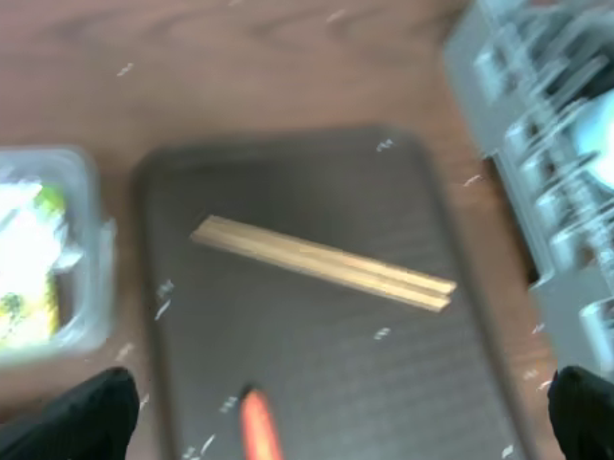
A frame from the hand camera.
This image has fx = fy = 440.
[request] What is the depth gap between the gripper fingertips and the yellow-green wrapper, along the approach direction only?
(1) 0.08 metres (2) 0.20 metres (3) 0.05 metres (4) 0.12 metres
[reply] (2) 0.20 metres
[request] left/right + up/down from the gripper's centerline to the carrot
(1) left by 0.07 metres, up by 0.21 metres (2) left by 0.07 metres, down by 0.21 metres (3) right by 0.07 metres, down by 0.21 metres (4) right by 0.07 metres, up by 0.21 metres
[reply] (2) left by 0.07 metres, down by 0.21 metres
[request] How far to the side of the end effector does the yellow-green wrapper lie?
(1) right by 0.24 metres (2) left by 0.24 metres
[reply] (2) left by 0.24 metres
